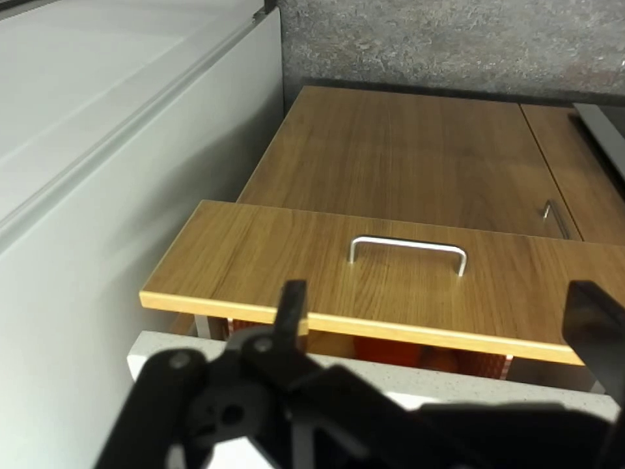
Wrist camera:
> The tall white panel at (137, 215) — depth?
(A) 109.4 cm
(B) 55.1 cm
(B) 55.1 cm
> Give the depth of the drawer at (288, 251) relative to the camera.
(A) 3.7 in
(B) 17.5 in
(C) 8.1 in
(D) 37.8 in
(B) 17.5 in
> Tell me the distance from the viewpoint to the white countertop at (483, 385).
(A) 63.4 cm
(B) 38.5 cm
(B) 38.5 cm
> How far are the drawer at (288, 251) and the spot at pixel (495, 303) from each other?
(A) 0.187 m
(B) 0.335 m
(A) 0.187 m
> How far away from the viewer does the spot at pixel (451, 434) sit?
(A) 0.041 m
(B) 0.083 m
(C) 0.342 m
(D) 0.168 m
(B) 0.083 m
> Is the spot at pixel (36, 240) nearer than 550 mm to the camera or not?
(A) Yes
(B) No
(A) Yes
